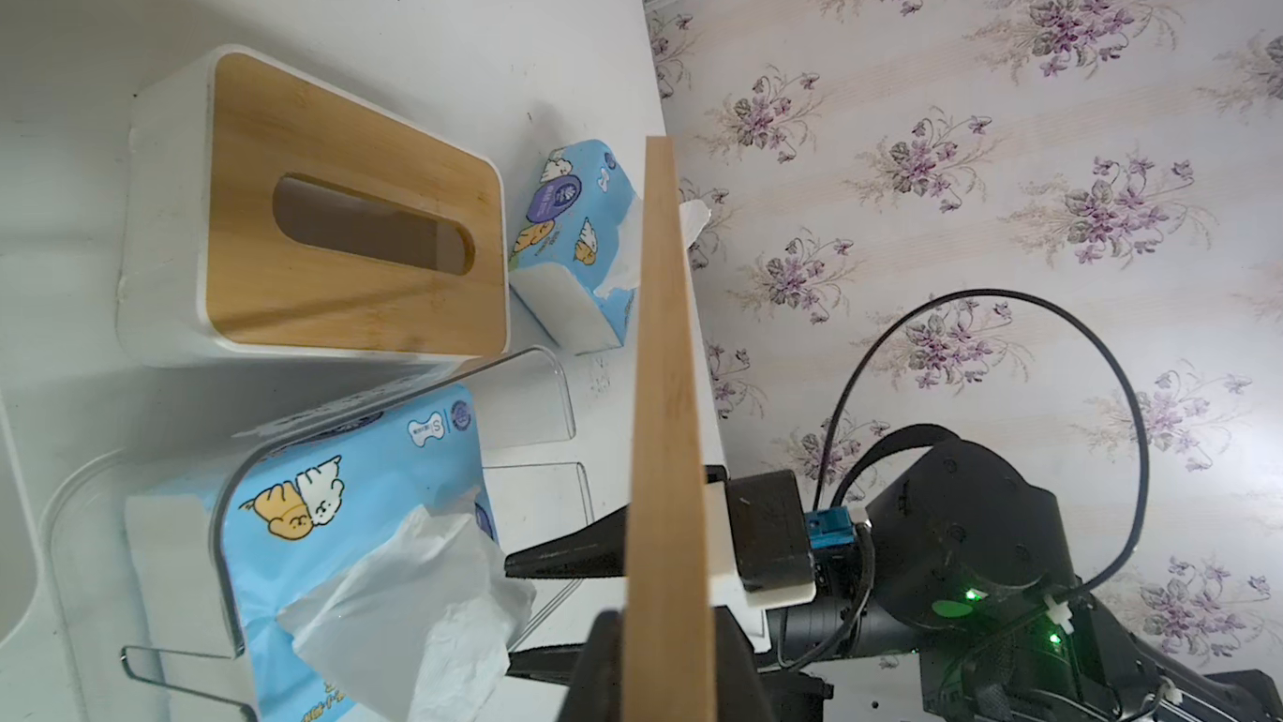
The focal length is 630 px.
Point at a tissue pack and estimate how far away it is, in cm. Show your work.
Location: (579, 204)
Opposite edges: (571, 351), (573, 144)
Size in the image = sqrt((573 - 571)**2 + (351 - 144)**2) = 207 px
Actual size ~ 16.0 cm
Distance from the camera = focal length * actual size / size in the image = 630 * 16.0 / 207 = 48.7 cm
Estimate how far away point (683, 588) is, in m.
0.075
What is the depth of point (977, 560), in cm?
24.6
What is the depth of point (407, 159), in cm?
33.3
